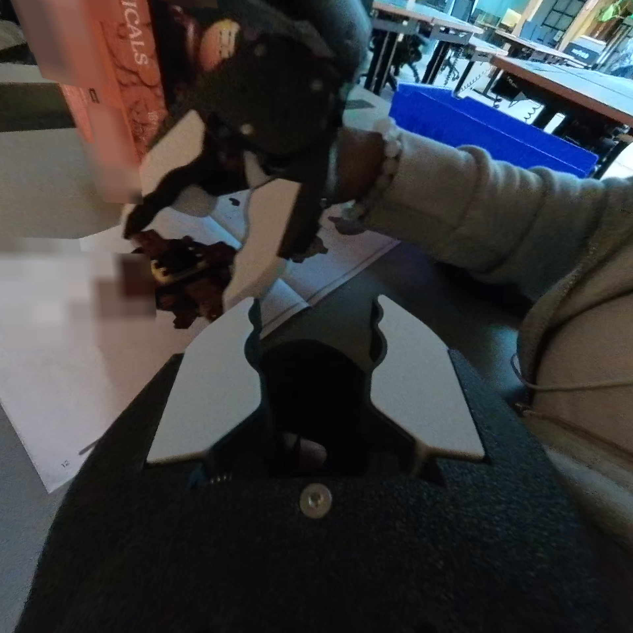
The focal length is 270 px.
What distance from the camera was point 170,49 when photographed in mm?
195

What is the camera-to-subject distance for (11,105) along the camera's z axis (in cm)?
31.8

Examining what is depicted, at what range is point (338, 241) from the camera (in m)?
0.311

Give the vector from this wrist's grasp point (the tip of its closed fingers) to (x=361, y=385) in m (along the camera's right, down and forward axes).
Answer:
(0.033, 0.060, 0.052)

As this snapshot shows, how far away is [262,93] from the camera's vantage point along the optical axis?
0.143 m

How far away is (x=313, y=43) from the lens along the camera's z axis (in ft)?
0.418

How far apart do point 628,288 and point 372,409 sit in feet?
0.756

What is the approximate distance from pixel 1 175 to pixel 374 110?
0.707m

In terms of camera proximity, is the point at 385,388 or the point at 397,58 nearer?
the point at 385,388

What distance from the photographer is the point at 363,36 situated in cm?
13.7

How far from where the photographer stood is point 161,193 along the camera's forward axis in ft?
0.556

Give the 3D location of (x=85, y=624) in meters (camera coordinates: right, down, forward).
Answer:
(-0.032, 0.043, 0.037)

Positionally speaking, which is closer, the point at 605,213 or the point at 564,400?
the point at 564,400

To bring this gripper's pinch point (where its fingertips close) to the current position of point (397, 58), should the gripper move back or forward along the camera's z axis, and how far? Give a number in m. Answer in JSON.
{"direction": "forward", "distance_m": 2.792}

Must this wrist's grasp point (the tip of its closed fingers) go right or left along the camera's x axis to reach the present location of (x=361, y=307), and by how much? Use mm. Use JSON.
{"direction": "right", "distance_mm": 44}

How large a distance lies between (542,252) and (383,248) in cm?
15.0

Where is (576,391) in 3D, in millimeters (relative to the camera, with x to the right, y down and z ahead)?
(177, 51, 181)

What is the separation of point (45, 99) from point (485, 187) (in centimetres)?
53.2

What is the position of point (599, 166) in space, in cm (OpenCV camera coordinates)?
(162.6, -86.4, 152.8)

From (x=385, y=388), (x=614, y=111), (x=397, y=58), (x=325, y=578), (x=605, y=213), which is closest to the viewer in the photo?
(x=325, y=578)

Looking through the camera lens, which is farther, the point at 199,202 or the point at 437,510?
the point at 199,202

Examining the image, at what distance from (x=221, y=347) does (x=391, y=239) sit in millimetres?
300

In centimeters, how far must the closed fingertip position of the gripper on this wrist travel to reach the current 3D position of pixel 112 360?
14.5

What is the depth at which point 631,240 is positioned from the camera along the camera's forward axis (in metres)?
0.188

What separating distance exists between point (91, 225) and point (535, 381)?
0.412 metres

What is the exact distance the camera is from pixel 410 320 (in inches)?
4.16

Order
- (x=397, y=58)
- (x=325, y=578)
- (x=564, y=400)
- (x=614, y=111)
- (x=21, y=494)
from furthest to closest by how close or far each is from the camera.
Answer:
(x=397, y=58) > (x=614, y=111) > (x=564, y=400) > (x=21, y=494) > (x=325, y=578)
